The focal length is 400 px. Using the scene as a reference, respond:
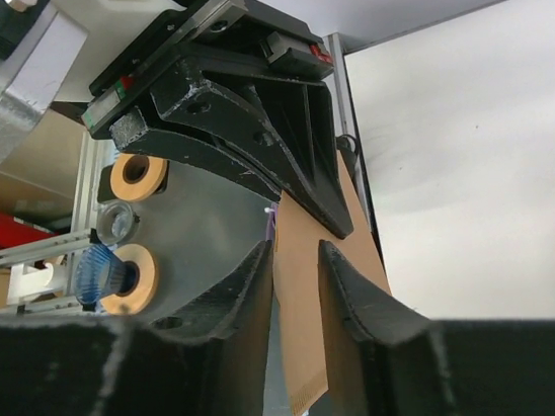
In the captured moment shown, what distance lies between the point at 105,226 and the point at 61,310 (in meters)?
0.166

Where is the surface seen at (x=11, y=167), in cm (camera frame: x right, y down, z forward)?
(-99.4, -15.2, 151.9)

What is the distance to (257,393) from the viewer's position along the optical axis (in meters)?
0.093

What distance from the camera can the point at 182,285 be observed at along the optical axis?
654 millimetres

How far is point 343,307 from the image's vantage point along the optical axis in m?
0.084

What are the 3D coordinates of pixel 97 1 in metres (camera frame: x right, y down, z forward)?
(-0.051, -0.059, 0.113)

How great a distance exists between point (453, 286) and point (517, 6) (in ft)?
1.423

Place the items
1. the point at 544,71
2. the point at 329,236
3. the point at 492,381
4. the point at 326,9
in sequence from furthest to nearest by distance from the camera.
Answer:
the point at 326,9
the point at 544,71
the point at 329,236
the point at 492,381

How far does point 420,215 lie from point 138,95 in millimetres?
469

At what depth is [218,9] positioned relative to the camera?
0.128 m

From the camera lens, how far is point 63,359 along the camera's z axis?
3.3 centimetres

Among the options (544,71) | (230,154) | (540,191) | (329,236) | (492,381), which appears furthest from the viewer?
(544,71)

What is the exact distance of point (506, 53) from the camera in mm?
553

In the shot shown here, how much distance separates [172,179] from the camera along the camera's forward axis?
73.5cm

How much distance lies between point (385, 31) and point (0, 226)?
1743 millimetres

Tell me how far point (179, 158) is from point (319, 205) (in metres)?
0.068

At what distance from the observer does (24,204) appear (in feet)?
5.736

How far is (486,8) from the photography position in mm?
588

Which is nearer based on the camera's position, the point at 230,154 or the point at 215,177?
the point at 230,154

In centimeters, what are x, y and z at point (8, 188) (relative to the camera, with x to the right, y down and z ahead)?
(-107.2, -7.7, 162.2)

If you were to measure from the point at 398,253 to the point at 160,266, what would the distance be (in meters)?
0.395

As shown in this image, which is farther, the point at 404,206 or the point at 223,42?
the point at 404,206

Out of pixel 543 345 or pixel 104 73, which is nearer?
pixel 543 345
